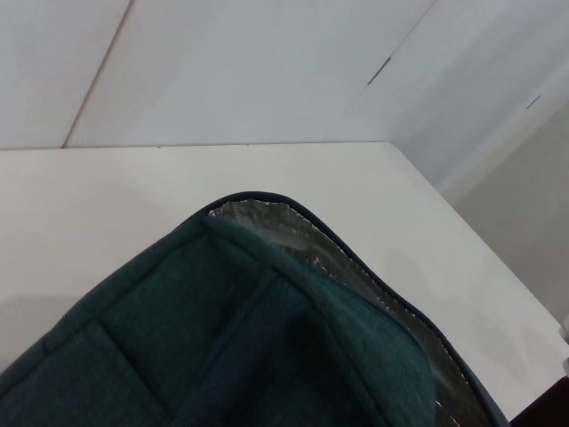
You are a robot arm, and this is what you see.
Prompt: i need the depth for the spot at <252, 78>
(Unit: millimetres) Leave out the unit.
Response: 535

Prompt: Tell me if the spot at <240, 83> is farther away than the spot at <393, 96>. Return a boolean.
Response: False

Prompt: Pick the nearer of the spot at <547, 140> and the spot at <52, 285>.
Response: spot at <52, 285>

Prompt: How far into the scene is the spot at <287, 16>, counting from the camera (millimetres)? Leave out the unit.
Response: 493

Prompt: the depth at the spot at <146, 111> (millimetres)? Leave out the unit.
Response: 483

Prompt: If you measured straight from the spot at <52, 285> to the spot at <252, 78> with a ruler, what would you get (millimetres)? Leave out the unit.
Response: 279

